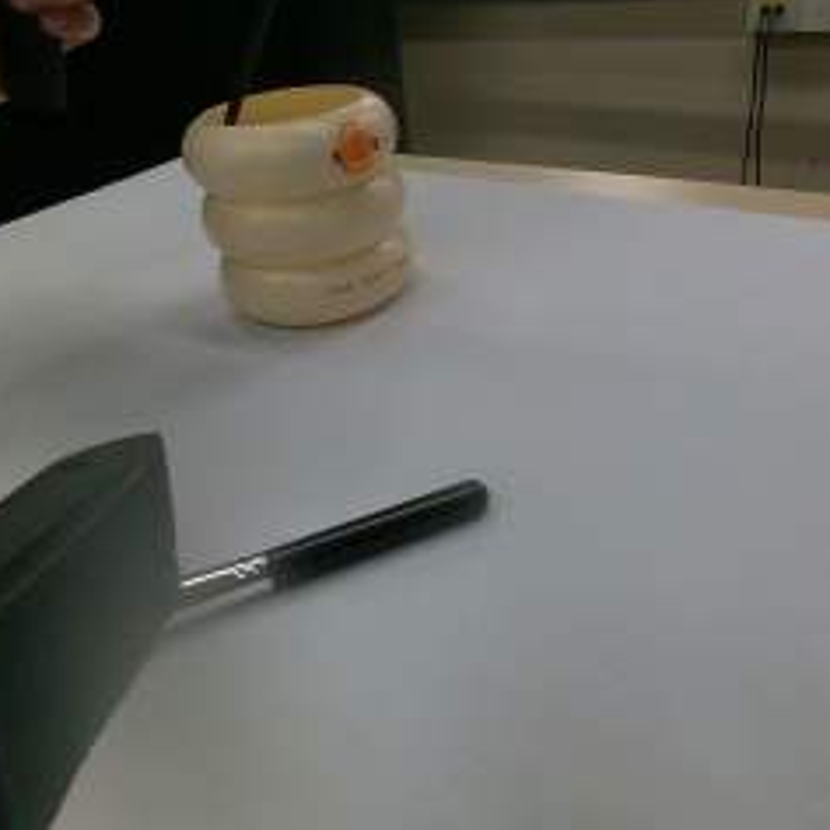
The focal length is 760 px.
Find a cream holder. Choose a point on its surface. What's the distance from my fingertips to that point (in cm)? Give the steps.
Where the fingertips would meet: at (532, 452), depth ≈ 11.2 cm
Cream holder: at (302, 204), depth ≈ 34.6 cm
Forward = object depth - fingertip depth = 34.6 - 11.2 = 23.4 cm
Right of the fingertips ≈ -8.6 cm
Down from the fingertips ≈ -9.9 cm
Straight-line distance = √(forward² + right² + down²) = √(23.4² + (-8.6)² + (-9.9)²) = 26.8 cm
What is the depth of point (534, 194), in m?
0.52
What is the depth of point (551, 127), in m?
1.65
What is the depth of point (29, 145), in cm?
95.0
